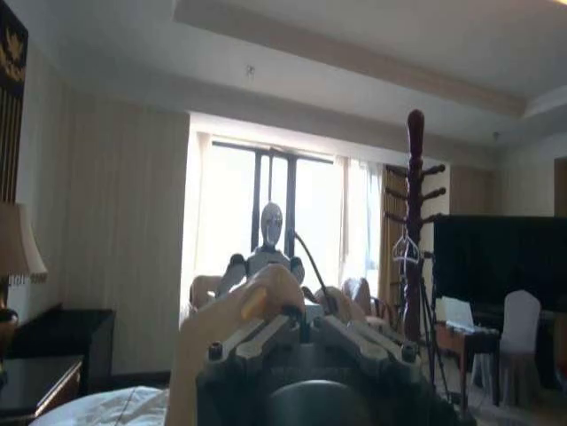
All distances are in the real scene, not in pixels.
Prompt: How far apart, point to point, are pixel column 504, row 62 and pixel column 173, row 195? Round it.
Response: Close to 368 cm.

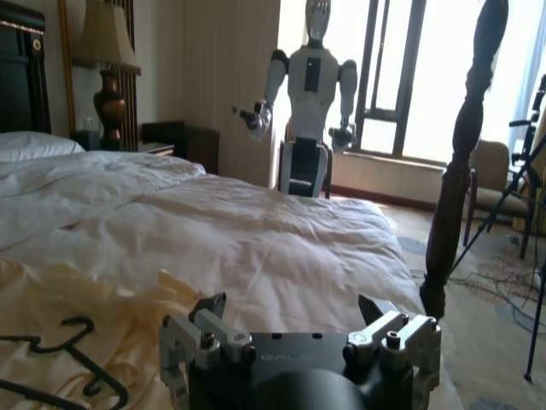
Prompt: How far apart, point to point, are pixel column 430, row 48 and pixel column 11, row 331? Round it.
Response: Close to 475 cm.

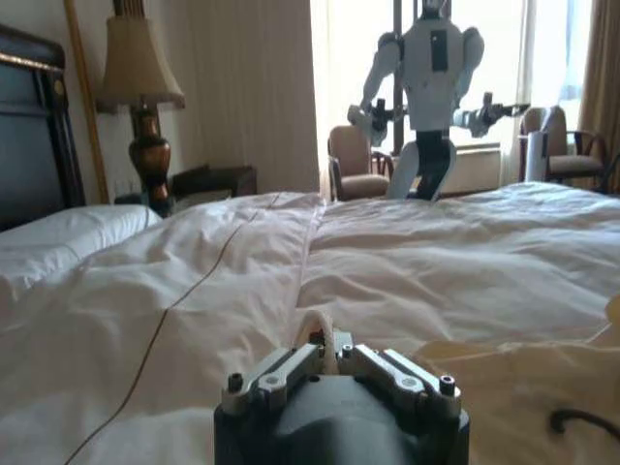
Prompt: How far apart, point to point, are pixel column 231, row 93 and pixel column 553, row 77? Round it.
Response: Close to 398 cm.

